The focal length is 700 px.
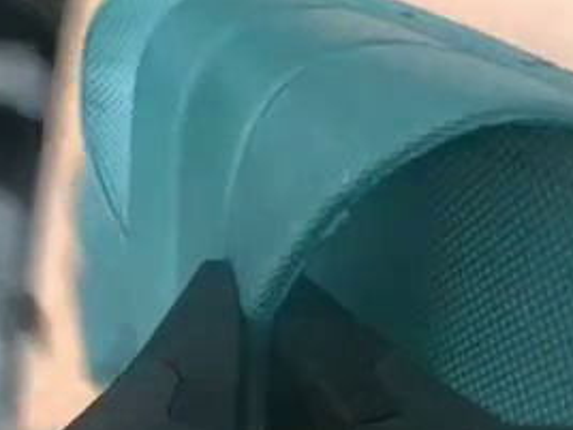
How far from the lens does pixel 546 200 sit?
5.22 inches

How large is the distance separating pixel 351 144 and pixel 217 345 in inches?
1.32

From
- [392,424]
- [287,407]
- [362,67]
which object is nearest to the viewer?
[392,424]

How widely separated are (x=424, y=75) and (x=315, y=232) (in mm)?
32

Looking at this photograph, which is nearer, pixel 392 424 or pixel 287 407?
pixel 392 424

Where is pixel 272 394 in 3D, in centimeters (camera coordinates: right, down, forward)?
(-0.2, 2.2, 8.9)

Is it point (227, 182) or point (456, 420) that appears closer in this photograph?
point (456, 420)

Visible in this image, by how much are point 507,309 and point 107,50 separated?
115 millimetres

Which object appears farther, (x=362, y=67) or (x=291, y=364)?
(x=362, y=67)

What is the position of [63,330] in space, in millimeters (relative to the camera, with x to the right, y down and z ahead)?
(-151, 78, 459)

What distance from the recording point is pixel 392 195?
13.6 centimetres

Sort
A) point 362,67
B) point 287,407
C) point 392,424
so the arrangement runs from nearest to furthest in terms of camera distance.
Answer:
point 392,424
point 287,407
point 362,67

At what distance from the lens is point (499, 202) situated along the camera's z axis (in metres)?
0.134

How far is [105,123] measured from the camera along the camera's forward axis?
6.93 inches

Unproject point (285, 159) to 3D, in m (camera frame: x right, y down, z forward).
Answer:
(0.000, -0.008, 0.101)

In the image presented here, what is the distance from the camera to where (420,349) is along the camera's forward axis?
0.463 feet

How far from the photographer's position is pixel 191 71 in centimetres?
14.0

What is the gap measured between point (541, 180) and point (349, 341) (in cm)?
6.7

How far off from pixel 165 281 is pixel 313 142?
1.99 inches

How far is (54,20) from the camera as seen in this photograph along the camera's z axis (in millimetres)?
460

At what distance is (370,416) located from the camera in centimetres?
6.5

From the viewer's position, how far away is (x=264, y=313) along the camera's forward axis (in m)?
0.091

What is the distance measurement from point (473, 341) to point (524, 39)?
0.214 meters
